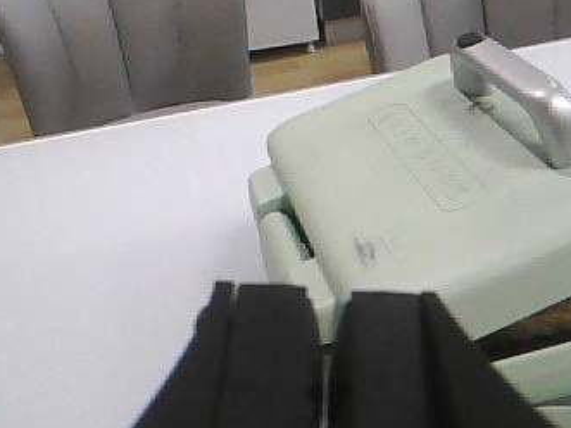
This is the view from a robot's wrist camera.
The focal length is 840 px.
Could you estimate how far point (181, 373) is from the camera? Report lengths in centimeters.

9.3 cm

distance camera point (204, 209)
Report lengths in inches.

28.5 in

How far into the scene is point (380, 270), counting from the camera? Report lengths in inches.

16.5 in

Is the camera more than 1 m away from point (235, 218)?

no

